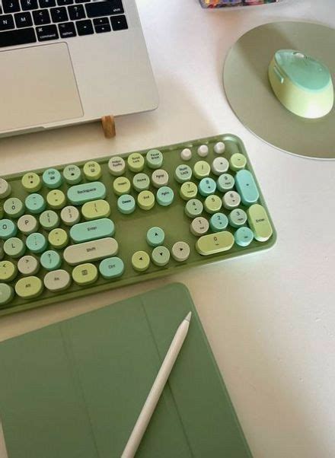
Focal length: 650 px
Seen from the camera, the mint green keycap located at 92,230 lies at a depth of 57.6cm.
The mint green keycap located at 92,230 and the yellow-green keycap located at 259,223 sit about 15.2cm from each other.
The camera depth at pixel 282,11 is 73.6cm.
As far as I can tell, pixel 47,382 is 52.6cm from the camera.
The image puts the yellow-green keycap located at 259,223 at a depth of 59.5cm.
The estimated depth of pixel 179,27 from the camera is 71.4cm.
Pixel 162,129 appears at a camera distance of 65.5cm.
